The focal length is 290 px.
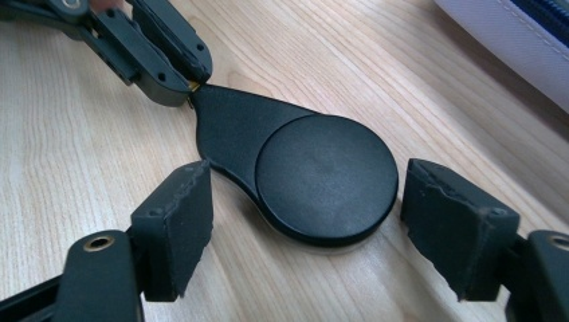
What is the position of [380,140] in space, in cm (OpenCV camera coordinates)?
(3.4, -0.7, 10.2)

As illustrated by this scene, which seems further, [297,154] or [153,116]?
[153,116]

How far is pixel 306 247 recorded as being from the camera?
10.1cm

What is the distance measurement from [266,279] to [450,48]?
0.142m

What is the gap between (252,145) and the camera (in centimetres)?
10.8

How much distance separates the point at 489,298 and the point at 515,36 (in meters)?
0.095

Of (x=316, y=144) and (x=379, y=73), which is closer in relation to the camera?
(x=316, y=144)

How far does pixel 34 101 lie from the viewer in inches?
5.93

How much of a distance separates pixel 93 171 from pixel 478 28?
17.4 cm

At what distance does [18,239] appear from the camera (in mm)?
111

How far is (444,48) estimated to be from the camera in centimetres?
14.8

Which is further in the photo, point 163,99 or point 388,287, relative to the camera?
point 163,99

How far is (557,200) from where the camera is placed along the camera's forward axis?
0.104 meters

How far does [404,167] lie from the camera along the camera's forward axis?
115mm

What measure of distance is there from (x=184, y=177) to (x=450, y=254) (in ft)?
0.231

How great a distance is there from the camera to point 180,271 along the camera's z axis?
7.0 cm

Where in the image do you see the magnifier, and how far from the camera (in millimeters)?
(295, 167), 100 millimeters

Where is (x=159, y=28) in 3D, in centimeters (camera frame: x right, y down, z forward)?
(-5.0, -5.3, 11.6)
